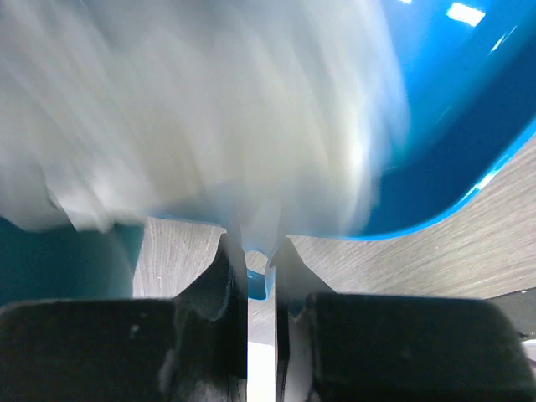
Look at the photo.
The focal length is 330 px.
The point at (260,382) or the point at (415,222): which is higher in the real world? The point at (260,382) is higher.
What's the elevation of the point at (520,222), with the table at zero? It's 0.0 cm up.
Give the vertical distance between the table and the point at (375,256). Its height is 0.0 cm.
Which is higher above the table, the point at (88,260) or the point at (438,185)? The point at (88,260) is higher.
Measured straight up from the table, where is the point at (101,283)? It's 4.4 cm up.
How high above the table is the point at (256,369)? Its height is 3.5 cm.
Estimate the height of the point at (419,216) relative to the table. Its height is 2.2 cm.
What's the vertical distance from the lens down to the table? The camera is at 7.3 cm.
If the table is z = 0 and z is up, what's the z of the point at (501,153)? Its height is 1.8 cm.
